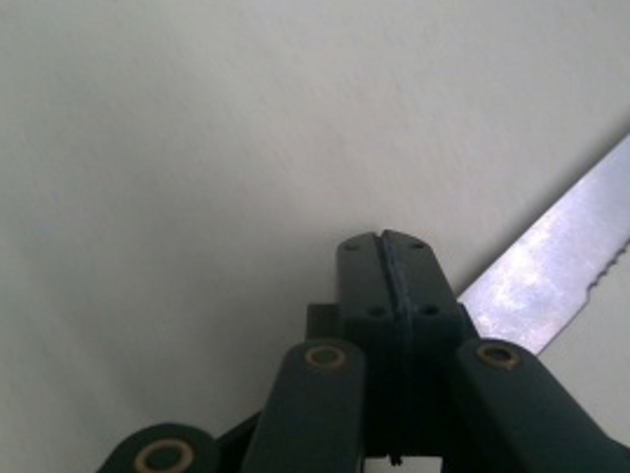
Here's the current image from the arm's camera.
Of the spot at (567, 22) and the spot at (453, 336), the camera is closer to the spot at (453, 336).
Of the spot at (628, 307) and the spot at (514, 345), the camera is closer to the spot at (514, 345).
The image puts the spot at (436, 132) at a depth of 4.4 inches.
The depth of the spot at (450, 200) is 4.3 inches.
The z-distance from the camera to the spot at (144, 216) is 4.5 inches.
As the crow flies, the spot at (514, 345) to the spot at (567, 22) is 3.0 inches.
The real-world distance between the spot at (628, 307) and the spot at (436, 132) is approximately 2.2 inches.
